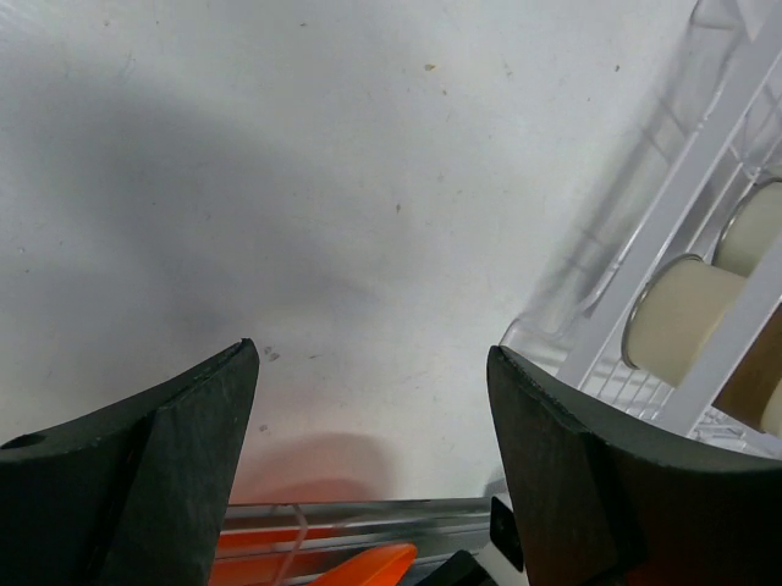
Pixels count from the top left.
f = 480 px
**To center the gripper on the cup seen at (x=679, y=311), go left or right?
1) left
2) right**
2

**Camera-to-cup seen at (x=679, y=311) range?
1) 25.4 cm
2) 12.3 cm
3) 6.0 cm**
1

